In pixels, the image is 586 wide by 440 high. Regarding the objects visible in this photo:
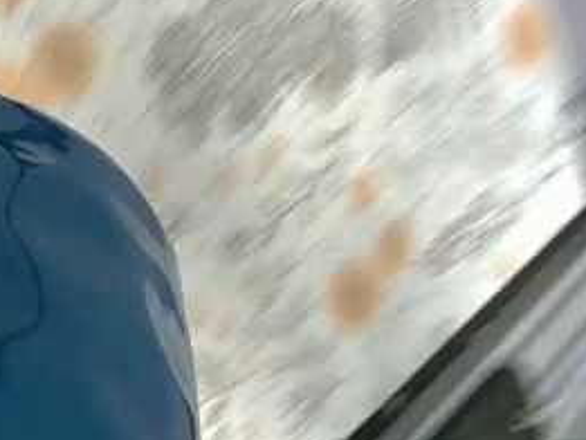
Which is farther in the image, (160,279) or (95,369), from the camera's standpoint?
(160,279)

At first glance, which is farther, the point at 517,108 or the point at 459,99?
the point at 517,108

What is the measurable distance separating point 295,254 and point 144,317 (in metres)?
0.377

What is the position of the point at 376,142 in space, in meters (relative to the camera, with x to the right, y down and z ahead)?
(0.043, -0.040, 0.544)

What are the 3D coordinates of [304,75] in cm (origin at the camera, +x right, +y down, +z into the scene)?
(0.4, -7.2, 50.9)

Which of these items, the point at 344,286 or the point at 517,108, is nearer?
the point at 344,286

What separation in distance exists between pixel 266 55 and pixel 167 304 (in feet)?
1.205

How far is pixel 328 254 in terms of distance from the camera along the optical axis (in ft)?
1.697

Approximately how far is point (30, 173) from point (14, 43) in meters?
0.289

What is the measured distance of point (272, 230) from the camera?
1.607ft

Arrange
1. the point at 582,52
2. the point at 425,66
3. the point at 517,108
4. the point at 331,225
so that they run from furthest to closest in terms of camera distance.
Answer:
the point at 582,52, the point at 517,108, the point at 425,66, the point at 331,225

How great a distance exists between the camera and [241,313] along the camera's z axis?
1.555ft

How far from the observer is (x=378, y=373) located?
54.1 centimetres

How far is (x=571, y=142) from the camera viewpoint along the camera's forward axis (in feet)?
2.212

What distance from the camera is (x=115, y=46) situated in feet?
1.415

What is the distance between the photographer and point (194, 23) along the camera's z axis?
1.516 ft

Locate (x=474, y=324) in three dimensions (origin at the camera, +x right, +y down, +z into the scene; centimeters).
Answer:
(11.0, 6.5, 60.5)

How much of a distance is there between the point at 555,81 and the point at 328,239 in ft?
0.756

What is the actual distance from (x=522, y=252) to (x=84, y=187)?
53.1 centimetres

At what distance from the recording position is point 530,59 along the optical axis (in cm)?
64.5

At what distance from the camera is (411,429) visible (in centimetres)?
54.8

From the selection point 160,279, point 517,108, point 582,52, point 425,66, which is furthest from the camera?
point 582,52

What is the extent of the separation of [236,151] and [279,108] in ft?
0.117
